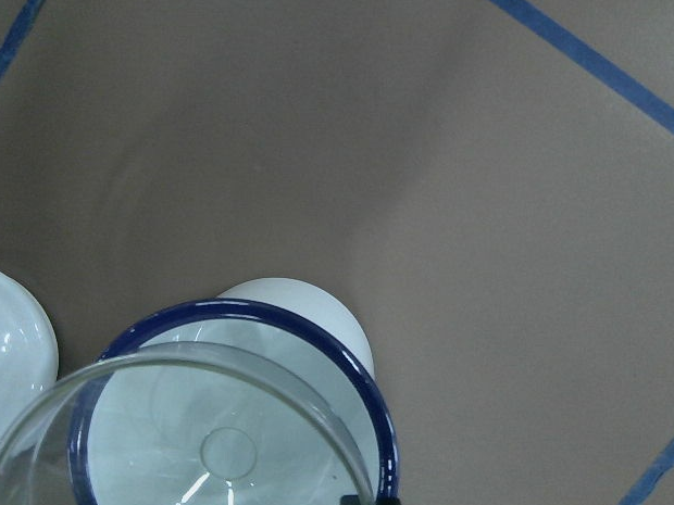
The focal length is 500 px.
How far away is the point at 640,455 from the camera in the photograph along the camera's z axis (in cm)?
25.8

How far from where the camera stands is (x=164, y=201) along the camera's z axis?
0.260m

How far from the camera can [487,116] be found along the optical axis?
248 millimetres

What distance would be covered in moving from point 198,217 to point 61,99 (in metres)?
0.093

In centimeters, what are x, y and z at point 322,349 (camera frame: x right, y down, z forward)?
(-0.5, 3.4, 17.6)

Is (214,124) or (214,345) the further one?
(214,124)

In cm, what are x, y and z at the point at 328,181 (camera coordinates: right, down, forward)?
(-0.4, -3.6, 25.4)

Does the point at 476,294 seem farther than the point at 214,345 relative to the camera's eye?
Yes

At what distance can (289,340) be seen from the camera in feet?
0.585

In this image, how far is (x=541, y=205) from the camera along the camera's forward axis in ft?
0.820

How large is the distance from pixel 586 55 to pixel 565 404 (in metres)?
0.173

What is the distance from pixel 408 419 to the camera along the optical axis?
10.35 inches

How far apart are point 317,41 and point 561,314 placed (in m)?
0.182

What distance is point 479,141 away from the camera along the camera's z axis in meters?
0.249

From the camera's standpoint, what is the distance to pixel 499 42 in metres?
0.244

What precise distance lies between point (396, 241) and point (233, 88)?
112 millimetres

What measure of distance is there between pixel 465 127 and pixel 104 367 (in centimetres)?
19.1

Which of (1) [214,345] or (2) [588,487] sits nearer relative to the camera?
(1) [214,345]

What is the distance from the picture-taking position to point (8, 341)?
10.06 inches

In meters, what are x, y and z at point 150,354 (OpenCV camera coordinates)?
(-0.064, 0.035, 0.174)

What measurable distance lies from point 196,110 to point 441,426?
0.206 meters
